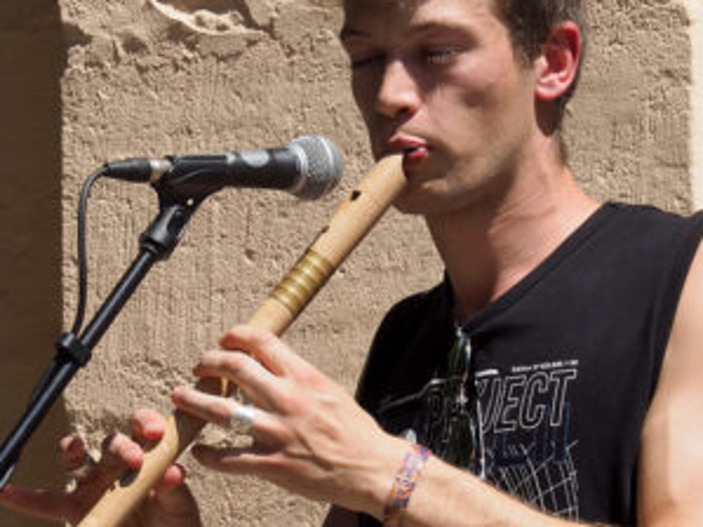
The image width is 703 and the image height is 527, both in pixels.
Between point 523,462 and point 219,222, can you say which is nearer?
point 523,462

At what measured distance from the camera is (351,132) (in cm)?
664

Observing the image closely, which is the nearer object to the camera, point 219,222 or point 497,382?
point 497,382

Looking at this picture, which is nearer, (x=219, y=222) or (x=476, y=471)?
(x=476, y=471)

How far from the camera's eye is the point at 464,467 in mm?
4639

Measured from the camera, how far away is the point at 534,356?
182 inches

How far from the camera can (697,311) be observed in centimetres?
436

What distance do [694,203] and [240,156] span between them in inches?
60.4

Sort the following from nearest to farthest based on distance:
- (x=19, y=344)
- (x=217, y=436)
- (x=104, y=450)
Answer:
1. (x=104, y=450)
2. (x=217, y=436)
3. (x=19, y=344)

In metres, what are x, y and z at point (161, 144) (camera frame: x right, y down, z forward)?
(-0.34, -0.21, 7.07)

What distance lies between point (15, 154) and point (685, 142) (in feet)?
9.03

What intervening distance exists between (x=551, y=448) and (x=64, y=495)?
0.61m

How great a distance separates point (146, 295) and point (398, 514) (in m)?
2.98

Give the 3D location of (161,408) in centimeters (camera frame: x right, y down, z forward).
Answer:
(-33, 25, 692)

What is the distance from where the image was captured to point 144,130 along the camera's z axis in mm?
7117

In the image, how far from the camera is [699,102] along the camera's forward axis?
5.86 m

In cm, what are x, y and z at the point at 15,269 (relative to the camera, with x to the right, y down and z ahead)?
(-70, 1, 826)

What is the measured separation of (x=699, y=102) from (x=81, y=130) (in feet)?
5.59

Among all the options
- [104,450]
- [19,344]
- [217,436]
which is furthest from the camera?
[19,344]

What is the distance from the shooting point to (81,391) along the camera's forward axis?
7.13 metres

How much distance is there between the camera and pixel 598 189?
6.00 m

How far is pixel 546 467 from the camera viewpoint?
4.48m

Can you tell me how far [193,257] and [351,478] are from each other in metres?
2.88
